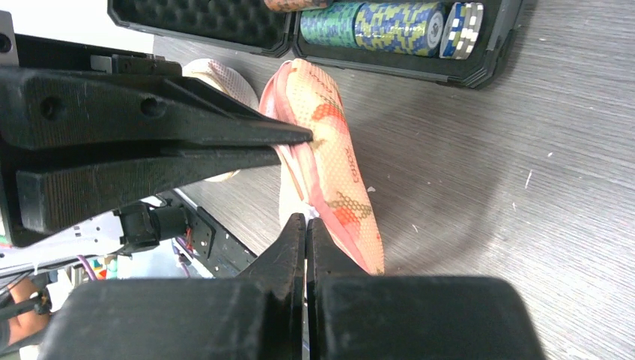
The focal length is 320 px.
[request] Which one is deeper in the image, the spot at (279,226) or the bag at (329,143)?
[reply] The spot at (279,226), I'd say.
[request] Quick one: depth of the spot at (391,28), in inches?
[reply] Depth: 10 inches.
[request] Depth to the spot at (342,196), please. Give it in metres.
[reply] Maybe 0.16 metres.
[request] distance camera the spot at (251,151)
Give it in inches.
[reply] Roughly 6 inches.
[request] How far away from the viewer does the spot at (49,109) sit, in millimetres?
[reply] Around 102 millimetres.
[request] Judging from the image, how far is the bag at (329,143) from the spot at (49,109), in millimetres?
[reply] Just about 117 millimetres.
